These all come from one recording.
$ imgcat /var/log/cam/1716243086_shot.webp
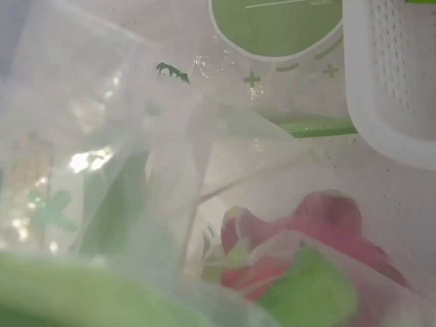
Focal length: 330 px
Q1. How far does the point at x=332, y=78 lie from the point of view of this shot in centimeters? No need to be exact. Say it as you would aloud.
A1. twenty-eight centimetres

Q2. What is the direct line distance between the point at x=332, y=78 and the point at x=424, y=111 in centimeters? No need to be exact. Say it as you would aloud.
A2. seven centimetres

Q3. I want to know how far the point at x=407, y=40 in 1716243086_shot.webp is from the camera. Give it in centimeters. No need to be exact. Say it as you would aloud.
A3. twenty-eight centimetres

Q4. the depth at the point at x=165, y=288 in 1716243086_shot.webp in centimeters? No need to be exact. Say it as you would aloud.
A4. eleven centimetres

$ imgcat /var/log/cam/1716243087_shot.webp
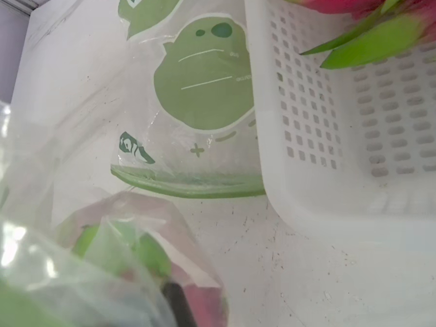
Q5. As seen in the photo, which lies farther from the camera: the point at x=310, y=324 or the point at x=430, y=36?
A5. the point at x=310, y=324

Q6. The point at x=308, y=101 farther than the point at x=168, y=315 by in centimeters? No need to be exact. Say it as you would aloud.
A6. nineteen centimetres

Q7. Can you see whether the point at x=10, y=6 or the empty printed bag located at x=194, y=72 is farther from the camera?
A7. the point at x=10, y=6

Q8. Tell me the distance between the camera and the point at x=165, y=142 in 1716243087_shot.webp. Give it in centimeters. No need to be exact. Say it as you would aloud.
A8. thirty-two centimetres

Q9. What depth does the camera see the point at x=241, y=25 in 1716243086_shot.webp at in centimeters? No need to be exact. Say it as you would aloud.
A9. twenty-seven centimetres

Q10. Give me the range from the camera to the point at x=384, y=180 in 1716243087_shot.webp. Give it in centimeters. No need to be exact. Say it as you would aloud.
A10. twenty-nine centimetres

